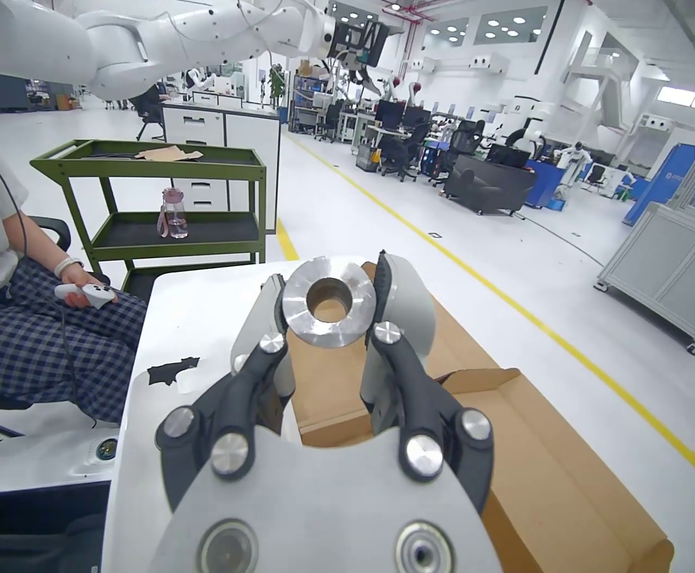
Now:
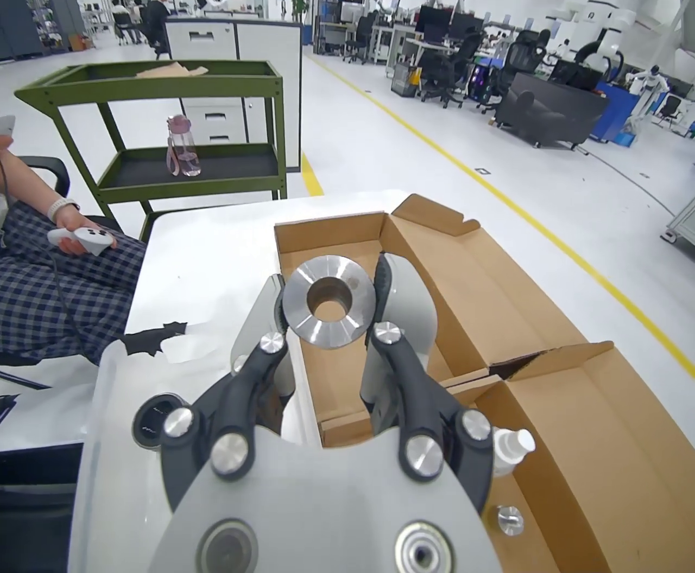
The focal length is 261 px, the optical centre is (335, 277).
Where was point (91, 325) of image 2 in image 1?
[88, 371]
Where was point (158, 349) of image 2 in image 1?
[174, 380]
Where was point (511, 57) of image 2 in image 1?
[455, 141]
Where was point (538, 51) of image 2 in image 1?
[475, 137]
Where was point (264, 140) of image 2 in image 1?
[245, 209]
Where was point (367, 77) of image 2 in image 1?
[335, 153]
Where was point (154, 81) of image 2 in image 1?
[156, 163]
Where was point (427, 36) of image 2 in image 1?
[385, 124]
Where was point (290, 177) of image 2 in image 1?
[267, 240]
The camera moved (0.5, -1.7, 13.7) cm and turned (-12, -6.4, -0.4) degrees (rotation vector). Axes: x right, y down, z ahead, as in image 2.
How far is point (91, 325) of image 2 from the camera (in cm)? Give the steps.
Same point in image 1: (88, 371)
Lens distortion: too large to triangulate
Depth ≈ 50.3 cm
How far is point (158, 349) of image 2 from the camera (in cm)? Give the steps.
Same point in image 1: (174, 380)
Lens distortion: small
Corrected for the turn = (174, 380) rotated by (12, 6.4, 0.4) degrees = (219, 316)
Shift in x = 219 - 158 = 61 px
Pixels from centre = 219 - 335 = -116 px
Depth = (focal length × move right - pixels from centre × move ahead) / shift = (261 × 0.5 - (-116) × 13.7) / 61 = (130.5 - (-1589.2)) / 61 = 1719.7 / 61 = 28.2 cm
